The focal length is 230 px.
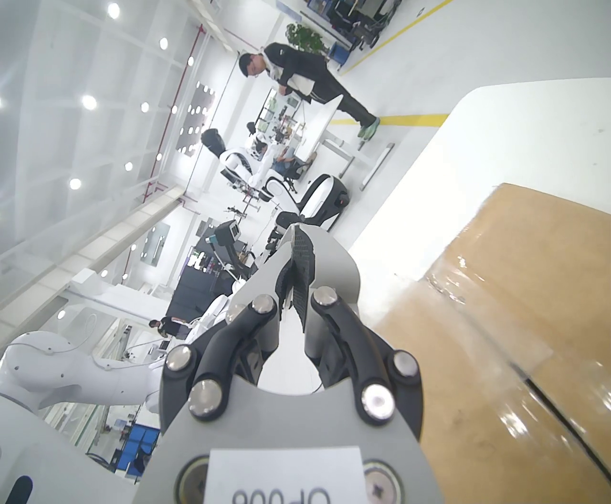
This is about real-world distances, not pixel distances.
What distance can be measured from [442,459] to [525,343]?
105mm

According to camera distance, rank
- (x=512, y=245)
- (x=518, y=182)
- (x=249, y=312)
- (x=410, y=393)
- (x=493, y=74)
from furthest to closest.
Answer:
(x=493, y=74), (x=518, y=182), (x=512, y=245), (x=249, y=312), (x=410, y=393)

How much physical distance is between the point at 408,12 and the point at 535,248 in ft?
14.964

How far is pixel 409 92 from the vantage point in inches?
80.92

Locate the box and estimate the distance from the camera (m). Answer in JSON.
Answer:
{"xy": [501, 334], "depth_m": 0.156}

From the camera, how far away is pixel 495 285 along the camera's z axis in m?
0.175

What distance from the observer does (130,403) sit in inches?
19.31

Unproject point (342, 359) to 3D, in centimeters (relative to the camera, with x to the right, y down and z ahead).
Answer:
(1.4, 3.6, 7.2)

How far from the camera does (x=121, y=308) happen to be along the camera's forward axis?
440.6cm

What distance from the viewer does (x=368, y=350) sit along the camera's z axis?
6.8 centimetres

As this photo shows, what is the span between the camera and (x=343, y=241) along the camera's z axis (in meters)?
1.999

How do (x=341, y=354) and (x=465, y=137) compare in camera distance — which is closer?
(x=341, y=354)

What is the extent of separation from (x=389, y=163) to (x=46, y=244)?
5944 millimetres

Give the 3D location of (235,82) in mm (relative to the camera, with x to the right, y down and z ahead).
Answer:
(-1659, -4267, 5845)

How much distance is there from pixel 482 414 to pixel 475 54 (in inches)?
86.55

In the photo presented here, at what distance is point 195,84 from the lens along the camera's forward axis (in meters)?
5.712

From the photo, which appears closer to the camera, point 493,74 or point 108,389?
point 108,389

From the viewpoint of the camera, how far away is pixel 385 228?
62.0 centimetres
